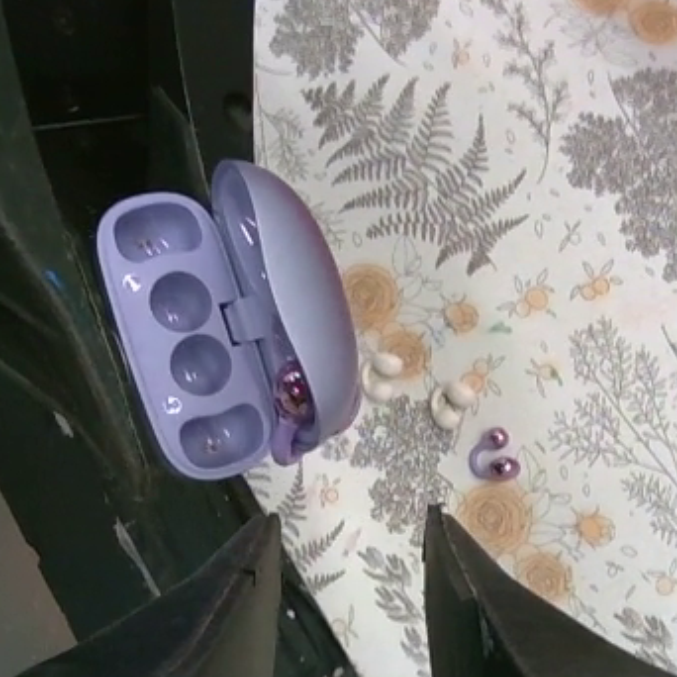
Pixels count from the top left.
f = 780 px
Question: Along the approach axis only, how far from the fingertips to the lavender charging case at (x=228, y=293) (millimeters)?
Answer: Around 52 millimeters to go.

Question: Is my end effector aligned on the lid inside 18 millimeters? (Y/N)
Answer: N

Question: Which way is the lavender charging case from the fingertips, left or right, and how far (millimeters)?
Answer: It's 28 millimeters to the left.

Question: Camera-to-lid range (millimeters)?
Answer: 154 millimeters or so.

